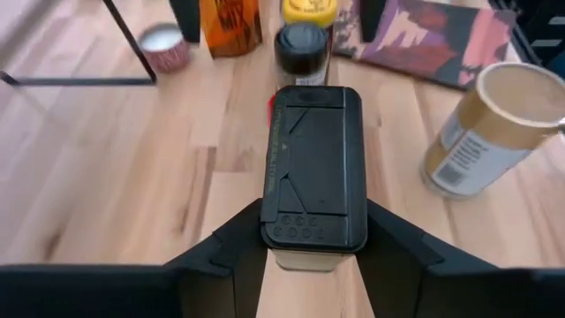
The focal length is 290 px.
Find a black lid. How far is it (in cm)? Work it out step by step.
Position in the image: (301, 39)
Edge pixels: (274, 48), (327, 48)
Apparent size = 327 - 274 = 53 px
Real size ≈ 4.2 cm
Depth = focal length * real size / apparent size = 290 * 4.2 / 53 = 23.0 cm
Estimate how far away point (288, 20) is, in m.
0.254
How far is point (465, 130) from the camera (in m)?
0.203
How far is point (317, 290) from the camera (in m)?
0.230
